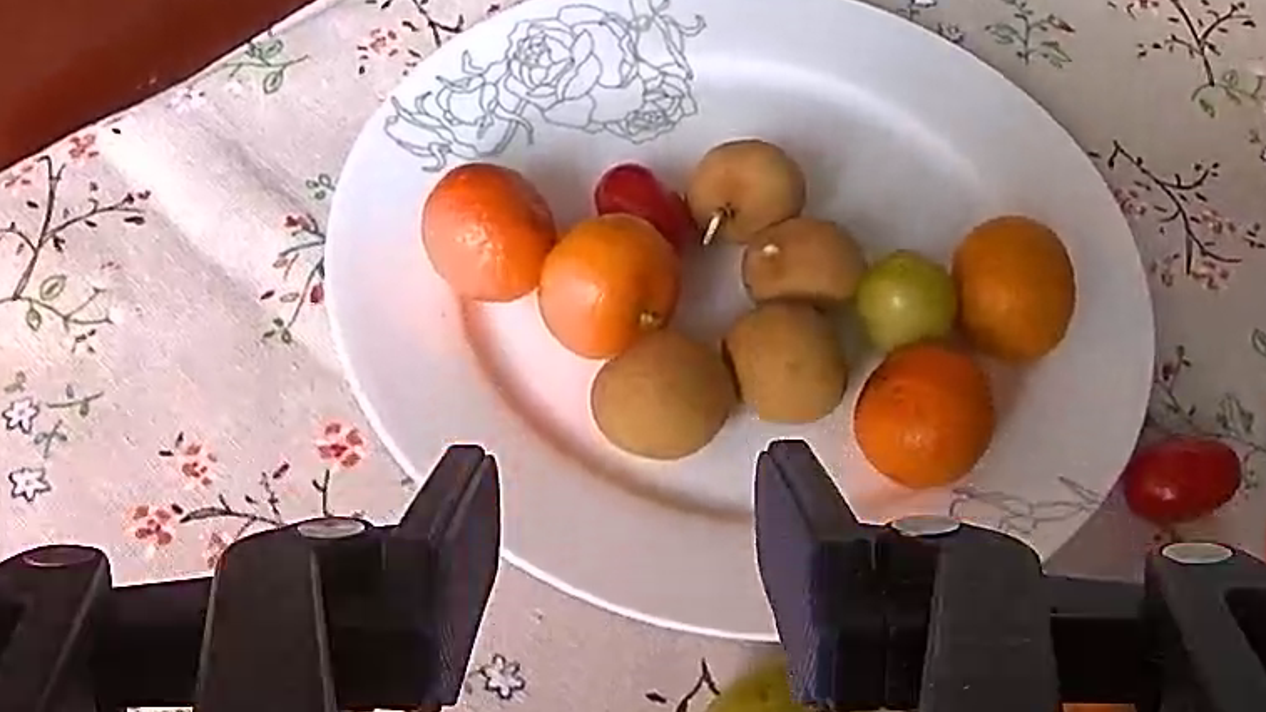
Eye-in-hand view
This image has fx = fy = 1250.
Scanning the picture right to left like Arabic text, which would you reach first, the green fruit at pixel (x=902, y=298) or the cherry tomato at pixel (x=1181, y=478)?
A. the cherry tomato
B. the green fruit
A.
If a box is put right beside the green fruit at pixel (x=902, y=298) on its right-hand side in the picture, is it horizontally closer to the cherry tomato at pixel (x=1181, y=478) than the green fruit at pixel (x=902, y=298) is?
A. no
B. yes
B.
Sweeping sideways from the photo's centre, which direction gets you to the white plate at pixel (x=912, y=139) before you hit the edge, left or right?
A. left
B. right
B.
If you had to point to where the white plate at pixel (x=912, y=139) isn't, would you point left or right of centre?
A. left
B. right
A.
